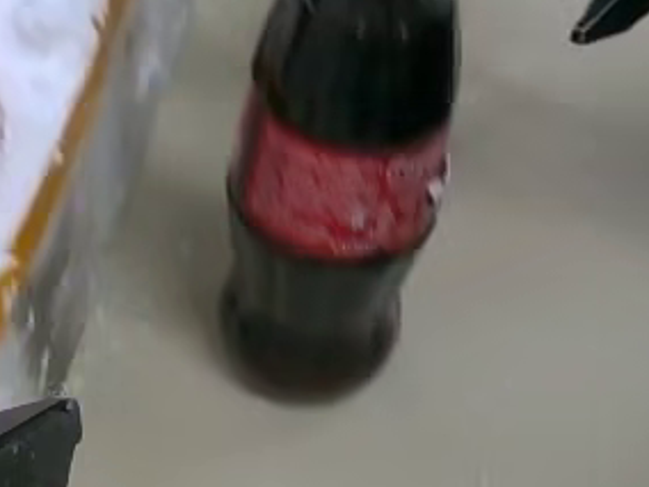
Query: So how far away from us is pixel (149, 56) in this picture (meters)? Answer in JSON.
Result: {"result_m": 0.303}
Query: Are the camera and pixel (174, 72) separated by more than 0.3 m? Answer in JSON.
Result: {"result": true}
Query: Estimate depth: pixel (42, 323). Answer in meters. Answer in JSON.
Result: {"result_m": 0.214}
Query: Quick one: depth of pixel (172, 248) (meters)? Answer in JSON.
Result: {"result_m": 0.304}
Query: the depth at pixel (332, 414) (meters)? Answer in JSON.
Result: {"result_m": 0.273}
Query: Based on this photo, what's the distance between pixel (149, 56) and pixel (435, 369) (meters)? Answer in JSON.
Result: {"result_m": 0.137}
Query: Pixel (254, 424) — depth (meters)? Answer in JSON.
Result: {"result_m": 0.268}
